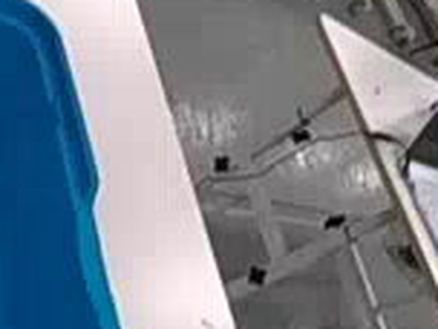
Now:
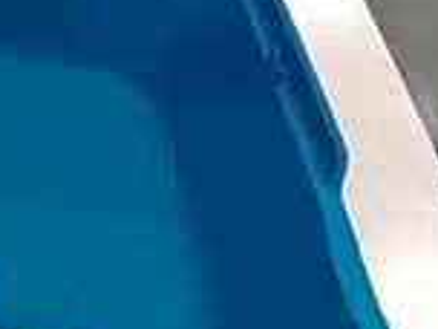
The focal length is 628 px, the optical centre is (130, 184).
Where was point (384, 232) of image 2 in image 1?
[139, 234]
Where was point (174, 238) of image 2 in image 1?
out of view
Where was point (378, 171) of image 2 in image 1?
[141, 186]
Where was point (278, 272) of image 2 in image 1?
[45, 263]
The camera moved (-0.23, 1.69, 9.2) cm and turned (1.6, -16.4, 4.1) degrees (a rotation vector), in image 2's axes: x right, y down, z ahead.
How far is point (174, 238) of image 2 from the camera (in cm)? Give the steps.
Match in image 1: out of view, so can't triangulate
Estimated depth ≈ 26.9 cm
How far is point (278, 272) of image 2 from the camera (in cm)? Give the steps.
Match in image 1: (45, 263)
Lens distortion: small
With the camera's turn undone = (45, 263) rotated by (-1.6, 16.4, -4.1) degrees = (232, 281)
Disparity in x = 232 − 278 = -46 px
Pixels from centre = 232 − 130 = 102 px
Depth = (focal length × move right − pixels from centre × move ahead) ÷ disparity = (628 × (-0.23) − 102 × 9.2) ÷ (-46) = (-144.44 − 938.4) ÷ (-46) = -1082.84 ÷ (-46) = 23.5 cm
